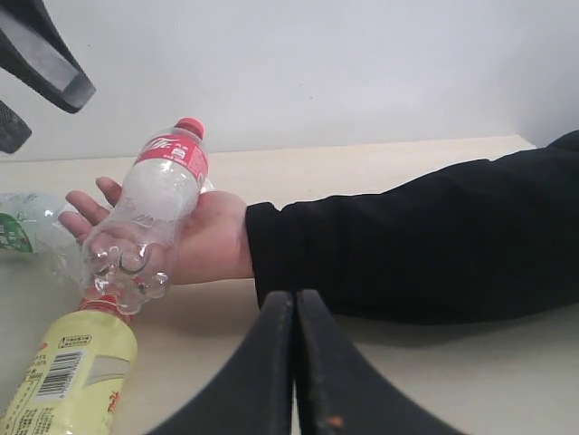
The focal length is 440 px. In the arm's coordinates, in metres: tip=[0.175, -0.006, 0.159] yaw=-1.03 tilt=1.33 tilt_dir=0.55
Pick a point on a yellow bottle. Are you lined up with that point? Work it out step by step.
Yellow bottle: pixel (67, 394)
Going straight down, the gripper lands: below the picture
Offset right in the picture ≈ -0.127 m
Offset up in the picture ≈ 0.069 m
Picture right, in the arm's axes = (cos(yaw), sin(yaw)) = (cos(-1.03), sin(-1.03)) = (0.515, -0.857)
Picture up, in the arm's axes = (-sin(yaw), cos(yaw)) = (0.857, 0.515)
Move = offset right × picture right + offset up × picture up = -0.127 × (0.515, -0.857) + 0.069 × (0.857, 0.515) = (-0.006, 0.144) m
New position = tip + move = (0.175, -0.006) + (-0.006, 0.144) = (0.169, 0.138) m
Distance to move = √((-0.006)² + 0.144²) = 0.144 m
Lined up (within 0.02 m)? 0.144 ≥ 0.02, so no
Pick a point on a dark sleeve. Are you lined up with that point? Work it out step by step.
Dark sleeve: pixel (473, 242)
Going straight down, the gripper lands: below the picture
Offset right in the picture ≈ 0.122 m
Offset up in the picture ≈ 0.151 m
Picture right, in the arm's axes = (cos(yaw), sin(yaw)) = (cos(-1.03), sin(-1.03)) = (0.515, -0.857)
Picture up, in the arm's axes = (-sin(yaw), cos(yaw)) = (0.857, 0.515)
Move = offset right × picture right + offset up × picture up = 0.122 × (0.515, -0.857) + 0.151 × (0.857, 0.515) = (0.192, -0.027) m
New position = tip + move = (0.175, -0.006) + (0.192, -0.027) = (0.367, -0.033) m
Distance to move = √(0.192² + (-0.027)²) = 0.194 m
Lined up (within 0.02 m)? 0.194 ≥ 0.02, so no
